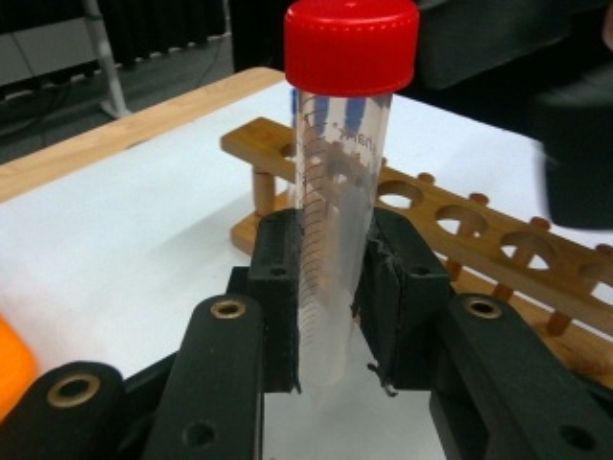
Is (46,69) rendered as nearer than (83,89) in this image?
Yes

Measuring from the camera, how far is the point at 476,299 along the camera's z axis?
7.4 cm

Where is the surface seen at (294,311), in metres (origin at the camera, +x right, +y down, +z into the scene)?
(-0.002, 0.015, 0.078)

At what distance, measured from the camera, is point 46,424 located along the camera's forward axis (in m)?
0.050

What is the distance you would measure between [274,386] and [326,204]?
0.126 feet

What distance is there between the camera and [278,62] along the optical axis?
1.471 metres

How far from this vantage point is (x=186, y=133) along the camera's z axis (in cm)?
41.1

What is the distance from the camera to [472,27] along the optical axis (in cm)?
11.4

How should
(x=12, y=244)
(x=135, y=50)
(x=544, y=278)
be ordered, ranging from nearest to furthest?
(x=544, y=278) → (x=12, y=244) → (x=135, y=50)

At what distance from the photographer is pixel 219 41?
2.485 m

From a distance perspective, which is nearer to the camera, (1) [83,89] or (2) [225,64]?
(1) [83,89]

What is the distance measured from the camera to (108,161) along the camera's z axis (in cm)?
36.7

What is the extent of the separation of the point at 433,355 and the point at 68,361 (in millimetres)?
215

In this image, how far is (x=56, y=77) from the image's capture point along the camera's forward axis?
1903mm

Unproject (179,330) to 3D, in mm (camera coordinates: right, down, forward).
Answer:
(-74, 58, 238)

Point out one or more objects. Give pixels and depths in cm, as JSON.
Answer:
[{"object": "wooden rack", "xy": [506, 259], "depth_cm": 17.0}, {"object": "red cap", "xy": [351, 50], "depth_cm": 5.7}]

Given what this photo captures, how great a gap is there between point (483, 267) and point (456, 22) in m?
0.098

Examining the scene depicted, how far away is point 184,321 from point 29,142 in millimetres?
1706
